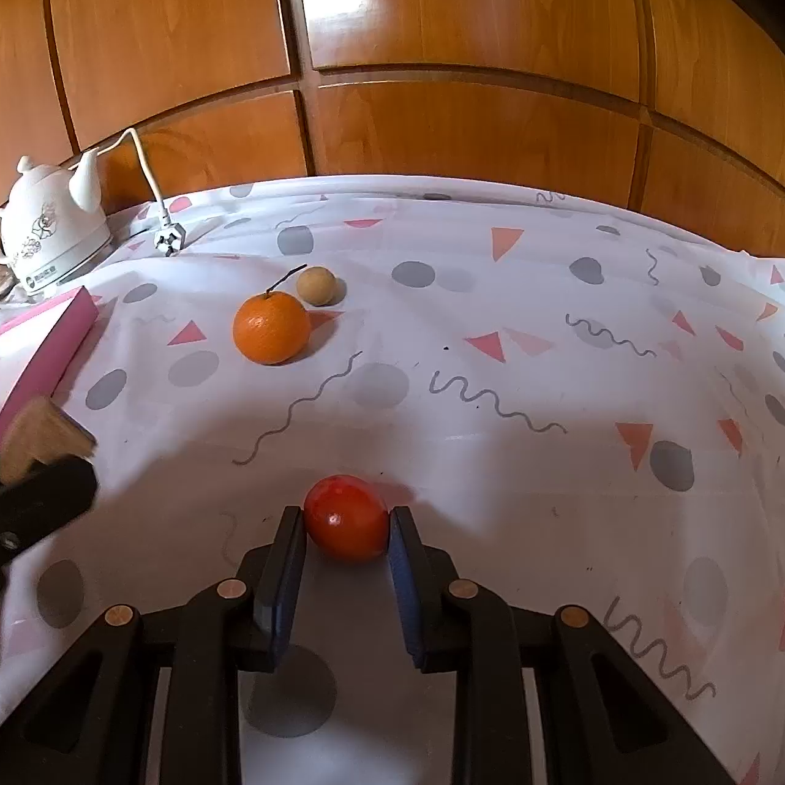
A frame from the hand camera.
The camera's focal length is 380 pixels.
Operator: If you convert top-origin pixel y to y-up coordinates using y' = height - y, which has the smaller y', the red tomato at (345, 518) or the small pale fruit at (315, 286)?
Robot: the red tomato
Operator: If you guide a person facing the camera toward the patterned white desk cloth at (600, 405) by clock directions, with 12 straight ahead, is it closer to 9 o'clock or 3 o'clock?
Robot: 9 o'clock
Operator: Which statement about distance from the camera is false: the red tomato at (345, 518) is nearer or the small pale fruit at (315, 286) is nearer?
Robot: the small pale fruit is nearer
